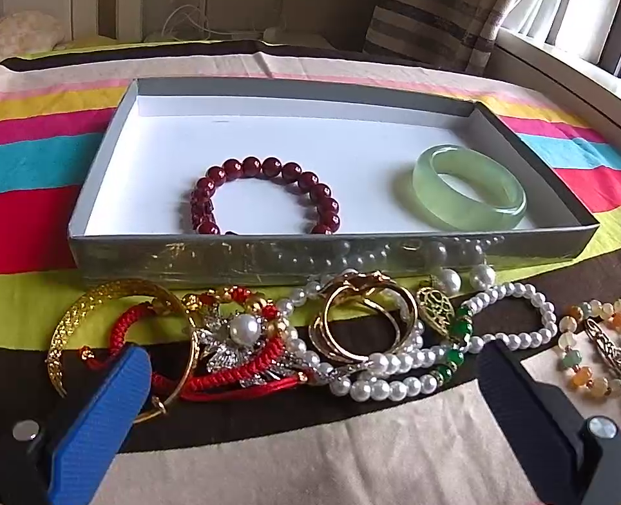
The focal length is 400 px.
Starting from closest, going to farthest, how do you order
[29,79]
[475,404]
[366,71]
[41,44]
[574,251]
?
[475,404] → [574,251] → [29,79] → [366,71] → [41,44]

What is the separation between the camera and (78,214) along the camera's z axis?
141 mm

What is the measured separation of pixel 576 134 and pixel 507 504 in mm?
480

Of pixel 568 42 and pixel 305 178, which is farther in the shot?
pixel 568 42

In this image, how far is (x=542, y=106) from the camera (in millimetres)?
474

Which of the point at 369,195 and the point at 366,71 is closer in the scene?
the point at 369,195

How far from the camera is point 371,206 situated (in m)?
0.22

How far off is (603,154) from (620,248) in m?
0.24

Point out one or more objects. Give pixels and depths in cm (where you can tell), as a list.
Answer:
- gold bangle (71,326)
- grey box (135,120): 24.5 cm
- flower charm (611,358): 16.6 cm
- dark red bead bracelet (265,197)
- green jade bangle (469,192)

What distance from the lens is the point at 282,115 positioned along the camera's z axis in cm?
28.7

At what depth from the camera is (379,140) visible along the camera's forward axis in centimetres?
28.4

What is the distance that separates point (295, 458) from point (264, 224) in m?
0.11

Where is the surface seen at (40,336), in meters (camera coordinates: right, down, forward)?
(-0.110, 0.035, 0.133)

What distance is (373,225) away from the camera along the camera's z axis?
0.694 feet

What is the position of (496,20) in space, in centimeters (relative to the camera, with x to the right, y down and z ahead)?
(33.9, -41.7, 57.6)

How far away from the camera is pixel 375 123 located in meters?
0.30

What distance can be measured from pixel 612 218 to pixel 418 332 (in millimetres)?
260

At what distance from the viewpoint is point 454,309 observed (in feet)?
0.59
